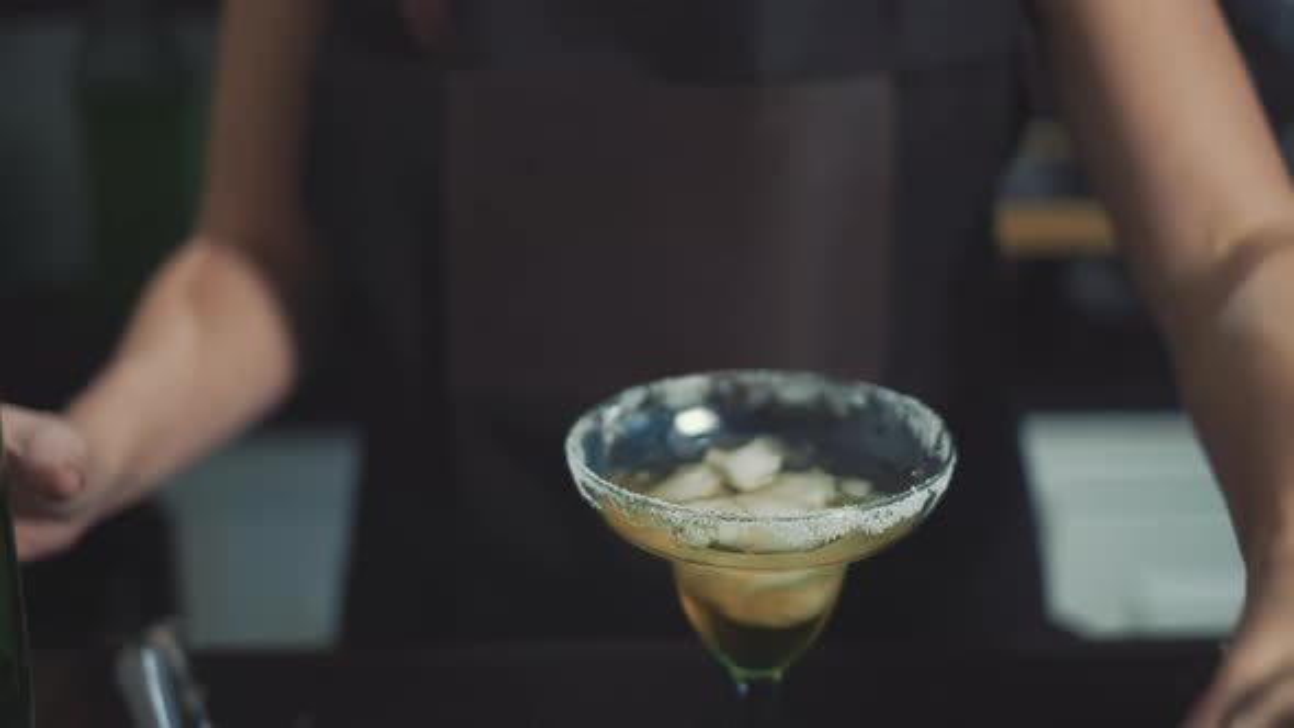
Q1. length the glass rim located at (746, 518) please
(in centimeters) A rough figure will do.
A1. 11 centimetres

